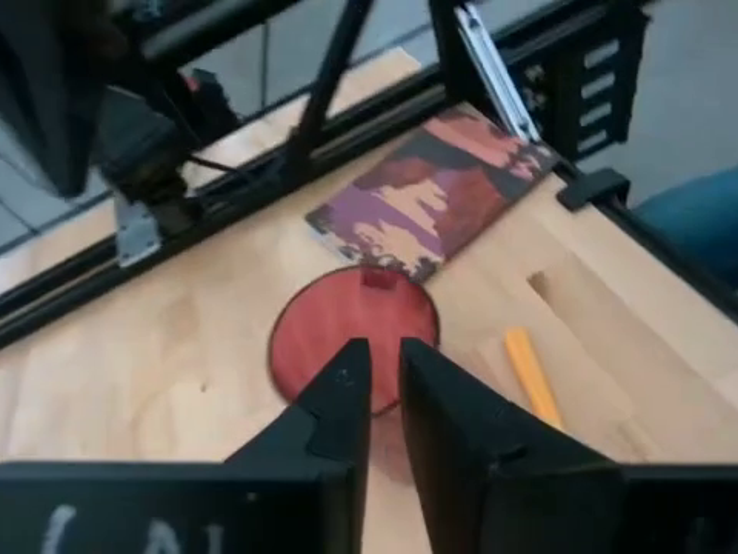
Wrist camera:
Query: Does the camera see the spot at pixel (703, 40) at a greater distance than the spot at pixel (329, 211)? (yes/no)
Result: yes
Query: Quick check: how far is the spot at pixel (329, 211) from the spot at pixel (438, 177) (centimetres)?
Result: 12.1 centimetres
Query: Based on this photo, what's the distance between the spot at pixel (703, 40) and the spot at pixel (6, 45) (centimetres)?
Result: 232.1 centimetres
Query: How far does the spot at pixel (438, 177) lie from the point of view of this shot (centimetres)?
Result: 53.1 centimetres
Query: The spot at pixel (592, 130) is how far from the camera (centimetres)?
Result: 70.4 centimetres
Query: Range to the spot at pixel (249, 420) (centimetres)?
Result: 42.2 centimetres
